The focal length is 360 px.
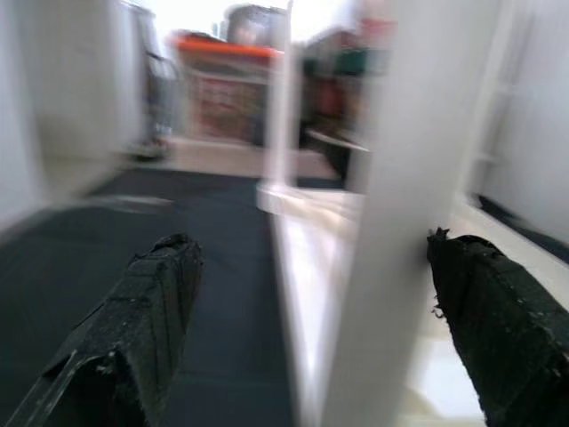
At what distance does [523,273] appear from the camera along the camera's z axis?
0.075 m

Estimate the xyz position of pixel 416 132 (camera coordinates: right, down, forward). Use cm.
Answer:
(3.4, -2.0, 9.2)

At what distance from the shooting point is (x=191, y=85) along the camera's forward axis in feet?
3.322

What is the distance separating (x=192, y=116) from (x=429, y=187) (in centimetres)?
103.2

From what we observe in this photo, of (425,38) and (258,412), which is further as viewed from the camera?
(258,412)

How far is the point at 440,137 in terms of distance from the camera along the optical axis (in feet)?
0.303

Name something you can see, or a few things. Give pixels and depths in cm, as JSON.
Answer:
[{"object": "white table leg", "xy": [399, 221], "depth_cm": 9.8}]

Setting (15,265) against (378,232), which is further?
(15,265)

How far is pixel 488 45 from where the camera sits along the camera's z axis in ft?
0.283

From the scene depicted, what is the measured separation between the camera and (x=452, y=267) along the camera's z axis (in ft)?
0.290

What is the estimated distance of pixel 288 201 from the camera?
568 mm

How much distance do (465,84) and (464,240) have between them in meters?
0.039

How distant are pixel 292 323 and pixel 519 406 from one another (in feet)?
0.905

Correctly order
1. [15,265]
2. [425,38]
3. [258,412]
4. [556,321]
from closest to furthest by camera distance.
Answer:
[556,321]
[425,38]
[258,412]
[15,265]

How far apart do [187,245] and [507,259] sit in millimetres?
78

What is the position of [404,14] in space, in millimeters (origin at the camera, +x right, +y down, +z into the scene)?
(29, -48, 87)

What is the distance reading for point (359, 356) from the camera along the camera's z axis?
108 millimetres

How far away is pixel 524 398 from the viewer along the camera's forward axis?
0.211ft
